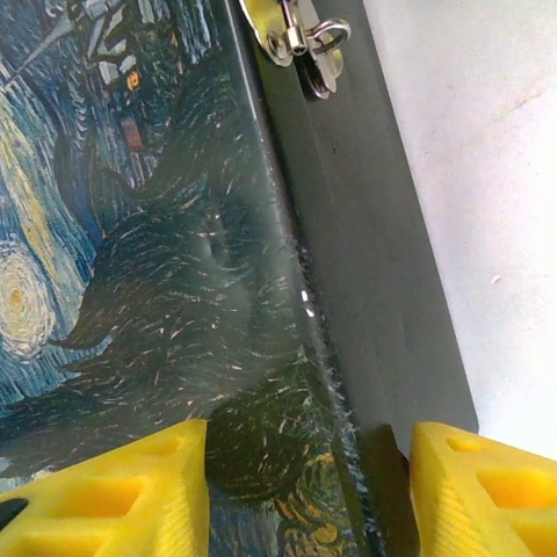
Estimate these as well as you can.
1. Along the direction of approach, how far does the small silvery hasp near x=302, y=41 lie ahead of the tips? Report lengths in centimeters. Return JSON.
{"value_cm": 2.3}
